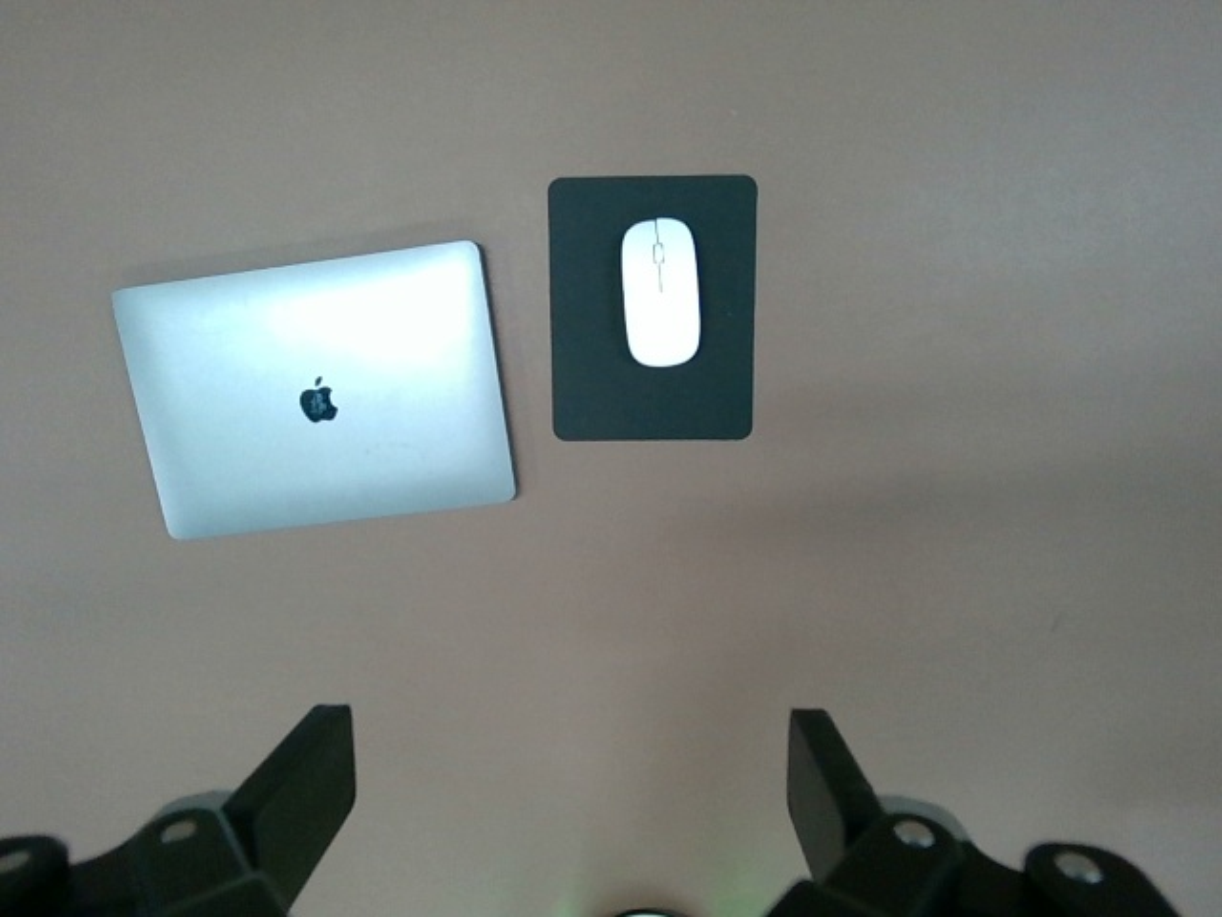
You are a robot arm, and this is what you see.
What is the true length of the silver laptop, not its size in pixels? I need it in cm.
30.3 cm.
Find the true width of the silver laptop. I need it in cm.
21.1 cm.
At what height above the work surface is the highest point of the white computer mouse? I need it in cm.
2.2 cm.
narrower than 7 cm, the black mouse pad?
No.
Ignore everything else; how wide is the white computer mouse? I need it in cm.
5.8 cm.
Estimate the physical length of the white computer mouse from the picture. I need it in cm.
11.4 cm.
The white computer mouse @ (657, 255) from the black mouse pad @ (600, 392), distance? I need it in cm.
11.8 cm.
